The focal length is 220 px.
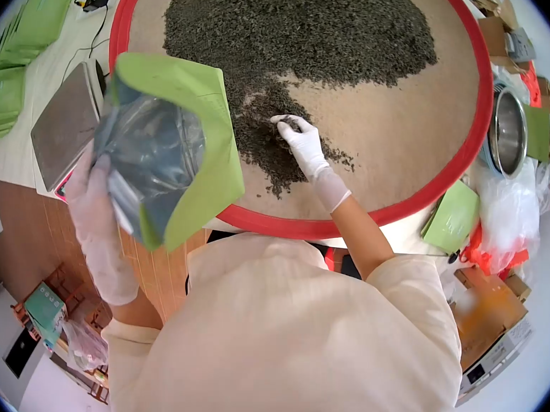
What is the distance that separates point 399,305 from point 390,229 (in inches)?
16.02

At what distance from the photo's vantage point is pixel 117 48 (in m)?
0.247

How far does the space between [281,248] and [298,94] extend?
0.342m

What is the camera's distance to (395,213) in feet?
1.492

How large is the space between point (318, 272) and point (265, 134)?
12.44 inches

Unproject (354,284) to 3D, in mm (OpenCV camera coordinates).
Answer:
(99, 98, 249)

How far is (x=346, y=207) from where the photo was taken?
1.185 feet

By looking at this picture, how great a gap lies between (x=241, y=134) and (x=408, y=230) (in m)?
0.554

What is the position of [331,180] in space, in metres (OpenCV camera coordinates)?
(0.101, -0.046, 0.381)

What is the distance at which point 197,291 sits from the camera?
27.6cm

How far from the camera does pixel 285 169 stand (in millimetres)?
490

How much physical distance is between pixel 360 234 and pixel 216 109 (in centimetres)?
28.6

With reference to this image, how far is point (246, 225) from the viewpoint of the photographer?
0.468 meters

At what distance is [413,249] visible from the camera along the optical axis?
59.6cm

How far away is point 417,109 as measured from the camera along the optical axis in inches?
16.29

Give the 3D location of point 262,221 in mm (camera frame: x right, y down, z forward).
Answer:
(-27, 34, 472)

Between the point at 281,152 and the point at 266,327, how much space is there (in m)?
0.362

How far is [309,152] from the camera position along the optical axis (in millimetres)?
389
